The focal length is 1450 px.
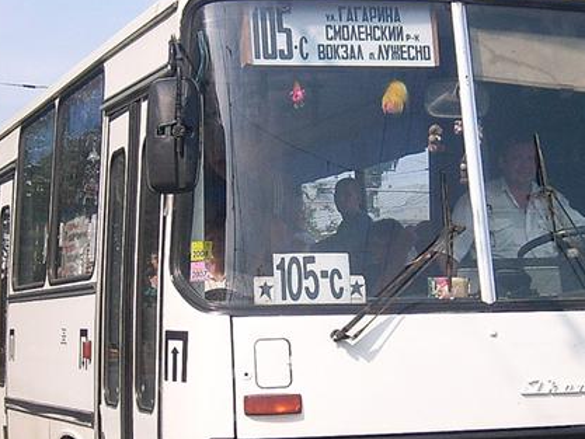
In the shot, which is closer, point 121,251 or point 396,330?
point 396,330

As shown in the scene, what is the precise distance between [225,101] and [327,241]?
2.49 feet

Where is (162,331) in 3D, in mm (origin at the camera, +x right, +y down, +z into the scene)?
(-589, 507, 6520)

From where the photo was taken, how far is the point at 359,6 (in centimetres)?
670

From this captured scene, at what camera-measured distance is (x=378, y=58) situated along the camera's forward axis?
664cm

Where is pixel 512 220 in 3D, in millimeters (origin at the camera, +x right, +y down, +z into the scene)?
(998, 7, 6577)

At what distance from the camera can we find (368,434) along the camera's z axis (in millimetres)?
6104

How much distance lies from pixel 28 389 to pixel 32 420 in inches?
9.1

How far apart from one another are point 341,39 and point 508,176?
98 cm

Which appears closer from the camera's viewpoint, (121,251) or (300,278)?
(300,278)

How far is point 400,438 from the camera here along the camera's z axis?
20.1 ft

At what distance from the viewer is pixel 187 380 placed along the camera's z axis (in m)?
6.18

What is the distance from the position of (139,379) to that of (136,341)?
0.20 meters

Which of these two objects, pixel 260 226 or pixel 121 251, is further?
pixel 121 251

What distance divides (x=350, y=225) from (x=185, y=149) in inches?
31.3

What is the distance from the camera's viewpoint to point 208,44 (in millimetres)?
6472

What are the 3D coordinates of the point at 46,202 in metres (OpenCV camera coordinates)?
(-1.60, -0.11, 9.47)

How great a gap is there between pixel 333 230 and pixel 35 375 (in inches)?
142

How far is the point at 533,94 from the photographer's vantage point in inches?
268

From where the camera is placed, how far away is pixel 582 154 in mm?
6873

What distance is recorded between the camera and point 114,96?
310 inches
